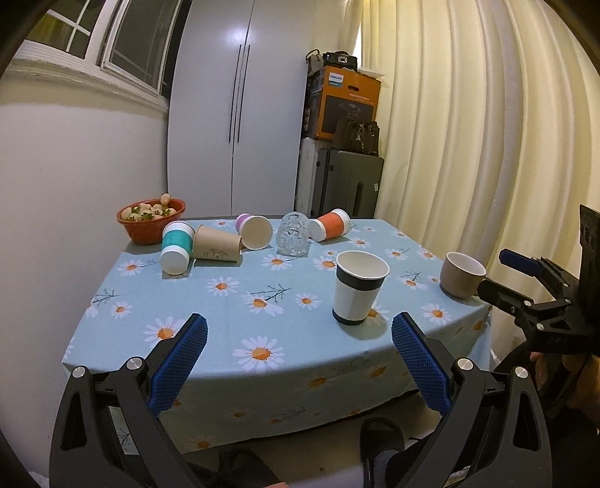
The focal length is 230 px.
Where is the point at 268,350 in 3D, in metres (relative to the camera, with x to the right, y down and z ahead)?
(-0.040, 0.123, 0.268)

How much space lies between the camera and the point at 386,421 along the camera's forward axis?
1.612 ft

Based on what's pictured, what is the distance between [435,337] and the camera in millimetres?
325

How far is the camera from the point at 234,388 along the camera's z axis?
0.762 ft

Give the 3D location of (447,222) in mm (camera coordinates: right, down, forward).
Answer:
(741, -144, 1004)

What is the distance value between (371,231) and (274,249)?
33.4cm

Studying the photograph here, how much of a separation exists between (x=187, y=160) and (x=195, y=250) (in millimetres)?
1398

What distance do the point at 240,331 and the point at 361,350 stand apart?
0.163 meters

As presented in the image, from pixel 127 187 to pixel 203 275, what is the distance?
91.3 cm

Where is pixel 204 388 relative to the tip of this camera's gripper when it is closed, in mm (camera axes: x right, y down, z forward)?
(-113, 126, 89)

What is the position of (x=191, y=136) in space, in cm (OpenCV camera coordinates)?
(-79.1, -82.4, 138.8)

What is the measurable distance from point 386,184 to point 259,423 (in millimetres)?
1429

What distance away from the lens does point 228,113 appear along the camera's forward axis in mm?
1394

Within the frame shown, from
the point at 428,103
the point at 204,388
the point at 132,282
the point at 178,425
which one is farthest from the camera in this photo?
the point at 428,103

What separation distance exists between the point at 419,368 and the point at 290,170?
179.4 cm

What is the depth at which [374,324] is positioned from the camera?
327mm

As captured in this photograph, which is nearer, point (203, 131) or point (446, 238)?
point (446, 238)

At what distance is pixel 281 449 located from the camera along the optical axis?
438 millimetres

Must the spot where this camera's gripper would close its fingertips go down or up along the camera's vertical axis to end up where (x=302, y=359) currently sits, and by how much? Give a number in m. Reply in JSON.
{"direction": "down", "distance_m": 0.096}

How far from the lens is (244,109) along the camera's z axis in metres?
1.412

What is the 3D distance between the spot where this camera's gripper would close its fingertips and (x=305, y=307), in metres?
0.228

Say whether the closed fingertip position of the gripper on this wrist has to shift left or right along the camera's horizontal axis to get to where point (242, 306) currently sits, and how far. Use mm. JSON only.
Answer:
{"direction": "left", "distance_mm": 89}

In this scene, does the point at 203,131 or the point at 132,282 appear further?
the point at 203,131

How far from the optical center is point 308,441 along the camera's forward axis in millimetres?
468

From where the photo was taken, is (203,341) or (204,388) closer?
(203,341)

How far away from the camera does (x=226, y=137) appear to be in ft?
4.834

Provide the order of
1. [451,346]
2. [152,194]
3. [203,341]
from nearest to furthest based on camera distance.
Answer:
[203,341] < [451,346] < [152,194]
